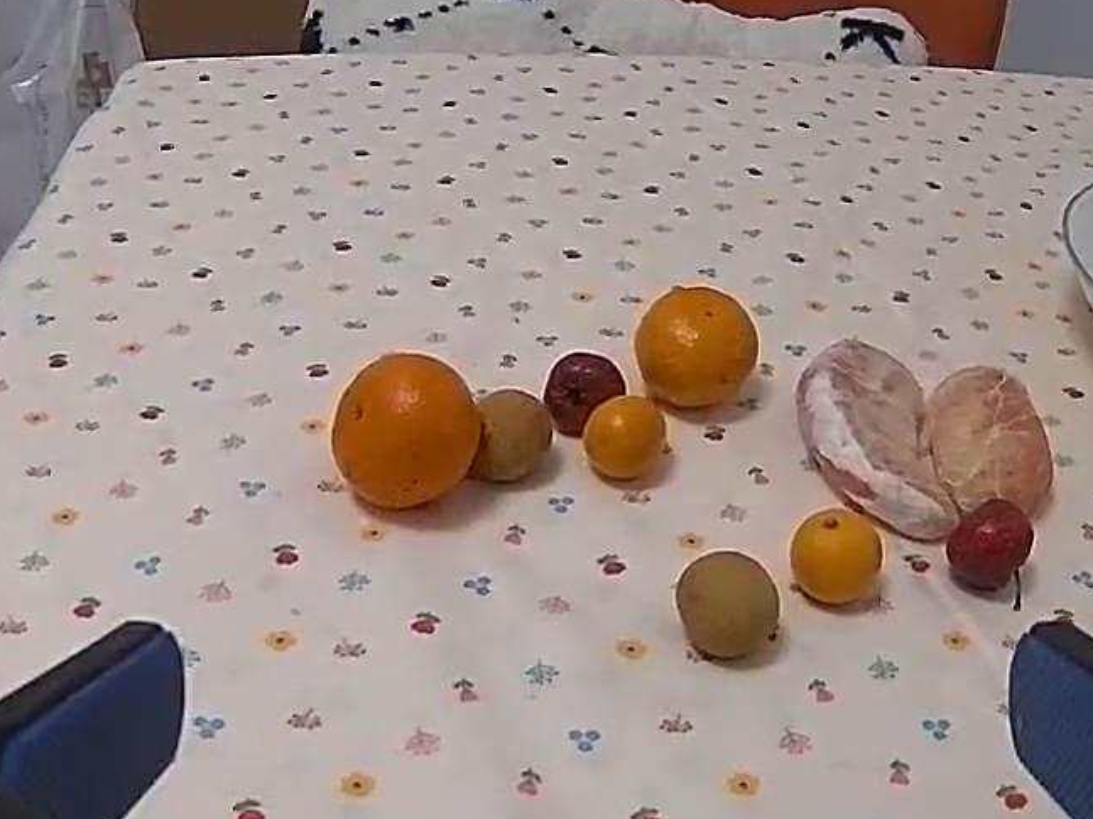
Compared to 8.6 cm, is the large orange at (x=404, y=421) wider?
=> No
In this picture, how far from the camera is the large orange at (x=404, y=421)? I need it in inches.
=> Around 13.1 in
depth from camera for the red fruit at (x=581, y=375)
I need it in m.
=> Around 0.381 m
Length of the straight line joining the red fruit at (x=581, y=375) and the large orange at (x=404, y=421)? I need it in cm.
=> Around 6.9 cm
